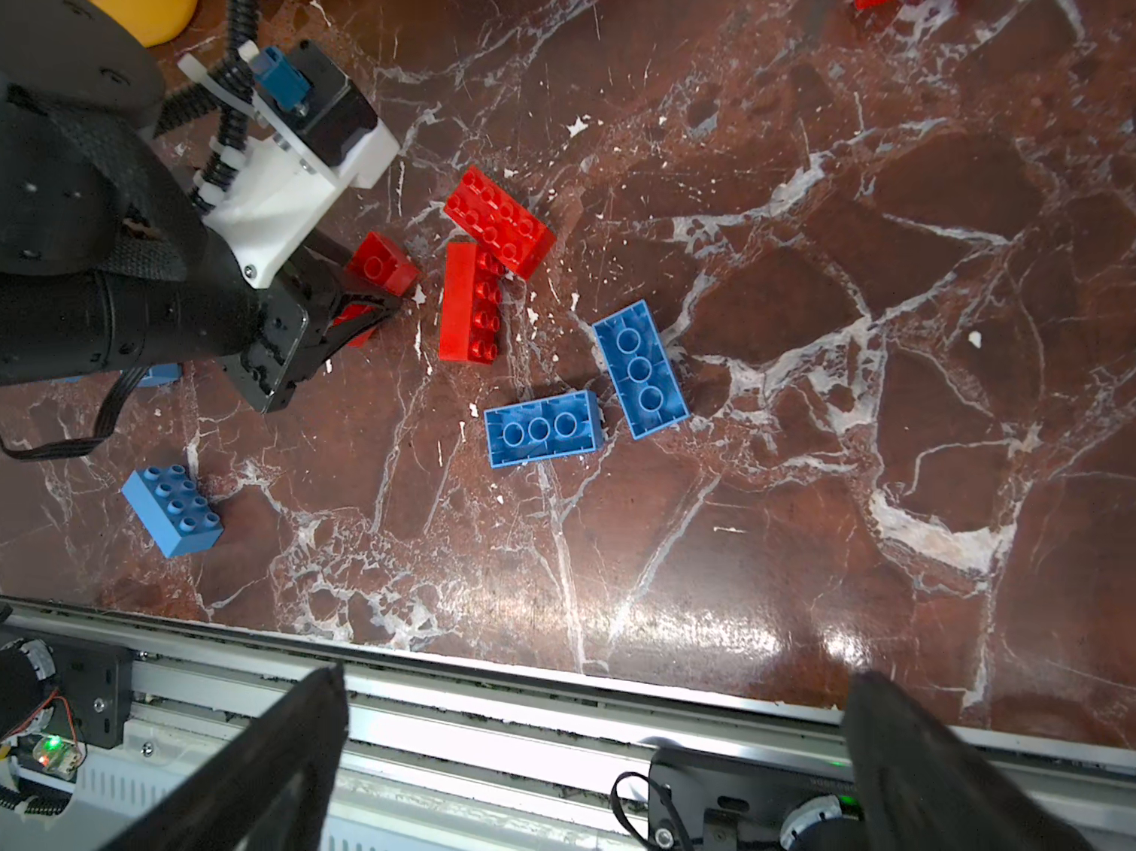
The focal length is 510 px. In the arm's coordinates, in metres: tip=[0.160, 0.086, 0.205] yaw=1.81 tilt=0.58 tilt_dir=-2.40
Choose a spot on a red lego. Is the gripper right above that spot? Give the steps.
Red lego: pixel (484, 210)
Spot straight below the gripper: (689, 512)
Offset right in the image ~ -0.118 m
Offset up in the image ~ 0.167 m
Image right, in the arm's axes = (cos(yaw), sin(yaw)) = (cos(1.81), sin(1.81)) = (-0.237, 0.972)
Image up, in the arm's axes = (-sin(yaw), cos(yaw)) = (-0.972, -0.237)
Move = offset right * image right + offset up * image up = -0.118 * (-0.237, 0.972) + 0.167 * (-0.972, -0.237) = (-0.134, -0.154) m
New position = tip + move = (0.160, 0.086) + (-0.134, -0.154) = (0.026, -0.068) m
Distance to move = sqrt((-0.134)**2 + (-0.154)**2) = 0.204 m
Lined up (within 0.02 m)? 0.204 >= 0.02, so no
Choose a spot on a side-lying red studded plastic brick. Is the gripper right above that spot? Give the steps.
Side-lying red studded plastic brick: pixel (378, 263)
Spot straight below the gripper: (689, 512)
Offset right in the image ~ -0.186 m
Offset up in the image ~ 0.139 m
Image right, in the arm's axes = (cos(yaw), sin(yaw)) = (cos(1.81), sin(1.81)) = (-0.237, 0.972)
Image up, in the arm's axes = (-sin(yaw), cos(yaw)) = (-0.972, -0.237)
Move = offset right * image right + offset up * image up = -0.186 * (-0.237, 0.972) + 0.139 * (-0.972, -0.237) = (-0.091, -0.214) m
New position = tip + move = (0.160, 0.086) + (-0.091, -0.214) = (0.069, -0.128) m
Distance to move = sqrt((-0.091)**2 + (-0.214)**2) = 0.233 m
Lined up (within 0.02 m)? 0.233 >= 0.02, so no
